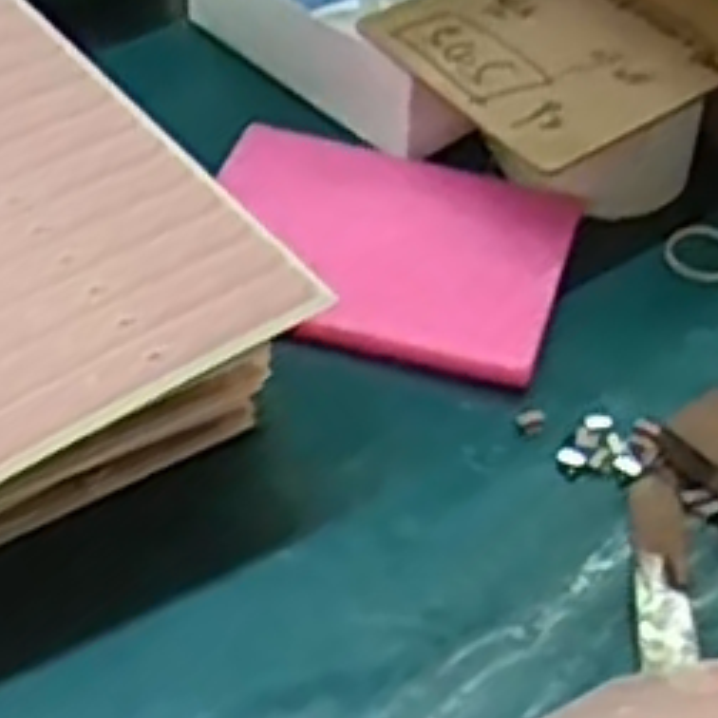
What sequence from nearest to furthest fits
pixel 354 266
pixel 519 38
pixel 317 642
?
pixel 317 642 → pixel 354 266 → pixel 519 38

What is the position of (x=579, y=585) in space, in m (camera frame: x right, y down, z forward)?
(0.071, 0.073, 0.514)

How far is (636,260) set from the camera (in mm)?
671

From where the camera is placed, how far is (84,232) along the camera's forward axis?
1.725 ft

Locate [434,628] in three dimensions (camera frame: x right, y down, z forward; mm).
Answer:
(24, 84, 504)

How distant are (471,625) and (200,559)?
0.312 feet

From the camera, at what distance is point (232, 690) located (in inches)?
18.69

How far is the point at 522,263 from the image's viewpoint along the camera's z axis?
621 millimetres

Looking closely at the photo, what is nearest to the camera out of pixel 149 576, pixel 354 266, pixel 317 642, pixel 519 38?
pixel 317 642

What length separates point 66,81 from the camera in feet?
1.915

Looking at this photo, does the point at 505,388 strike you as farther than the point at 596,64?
No

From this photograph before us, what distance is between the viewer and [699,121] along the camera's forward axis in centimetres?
67.2

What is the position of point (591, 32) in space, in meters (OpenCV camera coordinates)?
(0.098, -0.138, 0.674)

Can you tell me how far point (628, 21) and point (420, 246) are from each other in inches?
5.88

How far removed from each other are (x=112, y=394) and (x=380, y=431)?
11.3 centimetres

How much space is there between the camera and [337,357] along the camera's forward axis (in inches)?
23.00

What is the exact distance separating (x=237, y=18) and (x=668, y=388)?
26.4 cm

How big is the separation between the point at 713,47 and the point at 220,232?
10.34 inches

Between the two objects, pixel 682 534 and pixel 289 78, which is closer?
pixel 682 534

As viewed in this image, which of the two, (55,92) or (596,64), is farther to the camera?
(596,64)

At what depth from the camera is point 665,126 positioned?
0.650 m

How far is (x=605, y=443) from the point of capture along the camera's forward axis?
557mm

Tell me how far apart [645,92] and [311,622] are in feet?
0.900
